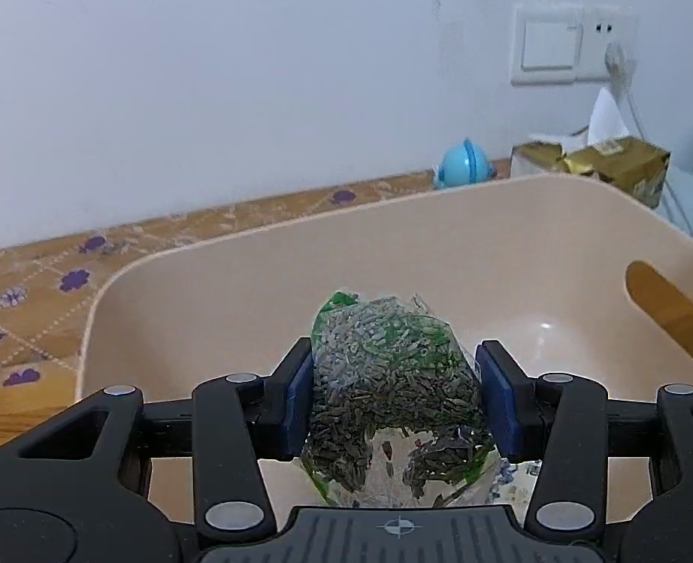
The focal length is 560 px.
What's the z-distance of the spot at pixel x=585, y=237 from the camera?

About 32.7 centimetres.

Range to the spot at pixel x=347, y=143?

About 54.3 centimetres.

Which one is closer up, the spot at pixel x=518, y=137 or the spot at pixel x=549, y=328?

The spot at pixel x=549, y=328.

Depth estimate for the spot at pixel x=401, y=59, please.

About 50.5 centimetres.

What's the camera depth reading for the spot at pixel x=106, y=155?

About 48.1 centimetres.

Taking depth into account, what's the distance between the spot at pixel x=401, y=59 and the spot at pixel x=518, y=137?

About 17.6 centimetres.

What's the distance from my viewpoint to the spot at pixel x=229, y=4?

About 43.2 centimetres.

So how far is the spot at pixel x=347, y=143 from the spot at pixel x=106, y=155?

About 23.7 centimetres.

